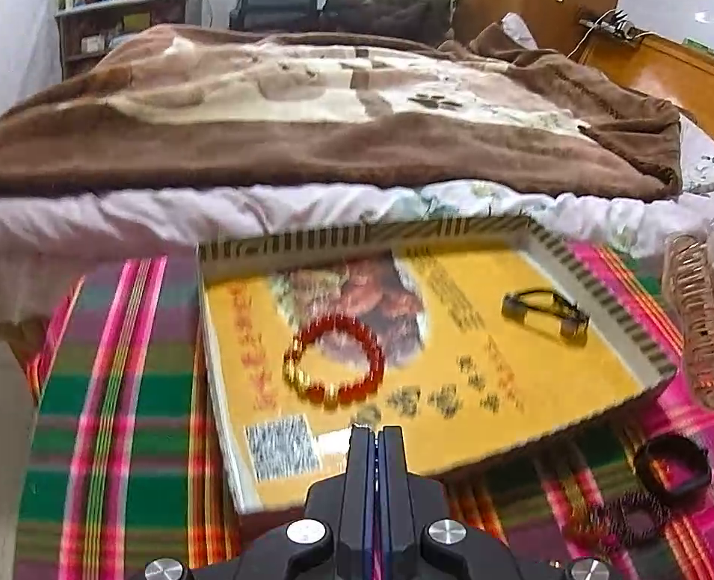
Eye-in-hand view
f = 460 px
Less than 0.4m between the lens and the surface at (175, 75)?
No.
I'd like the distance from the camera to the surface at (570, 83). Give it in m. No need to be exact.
1.41m from the camera.
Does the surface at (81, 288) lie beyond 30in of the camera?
No.
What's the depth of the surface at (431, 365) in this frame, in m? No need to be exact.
I'd estimate 0.31m.
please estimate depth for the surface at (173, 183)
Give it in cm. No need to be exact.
Roughly 58cm from the viewpoint.
